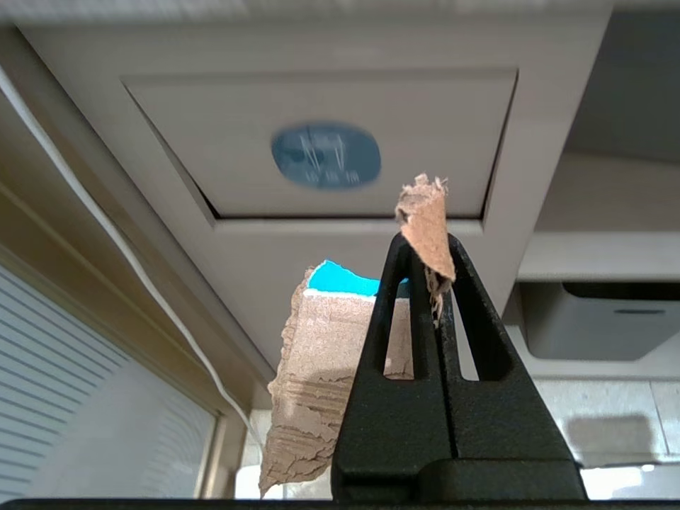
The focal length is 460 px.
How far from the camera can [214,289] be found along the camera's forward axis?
0.653 metres

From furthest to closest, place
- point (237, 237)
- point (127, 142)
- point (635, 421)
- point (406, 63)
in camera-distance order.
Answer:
point (635, 421)
point (237, 237)
point (127, 142)
point (406, 63)

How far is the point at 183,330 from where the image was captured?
573 mm

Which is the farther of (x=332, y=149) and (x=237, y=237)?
(x=237, y=237)

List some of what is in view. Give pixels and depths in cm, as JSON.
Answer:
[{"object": "trash bin", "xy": [616, 331], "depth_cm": 76.4}]

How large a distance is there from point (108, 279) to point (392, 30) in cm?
40.0

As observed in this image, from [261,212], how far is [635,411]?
86.0cm

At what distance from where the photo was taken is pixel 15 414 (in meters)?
0.453

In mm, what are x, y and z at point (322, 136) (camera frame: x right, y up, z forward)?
(-14, 103, 406)

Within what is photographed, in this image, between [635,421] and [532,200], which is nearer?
[532,200]

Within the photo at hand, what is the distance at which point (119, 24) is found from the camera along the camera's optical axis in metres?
0.321

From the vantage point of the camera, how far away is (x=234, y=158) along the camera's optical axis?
440 millimetres

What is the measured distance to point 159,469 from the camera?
2.292ft

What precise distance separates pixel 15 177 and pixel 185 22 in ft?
0.647

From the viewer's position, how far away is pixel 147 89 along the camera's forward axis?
0.370 m

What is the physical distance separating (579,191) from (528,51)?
1.340 feet

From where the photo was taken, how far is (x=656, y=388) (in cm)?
89.5

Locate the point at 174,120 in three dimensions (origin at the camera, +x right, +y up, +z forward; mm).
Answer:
(-137, 112, 400)
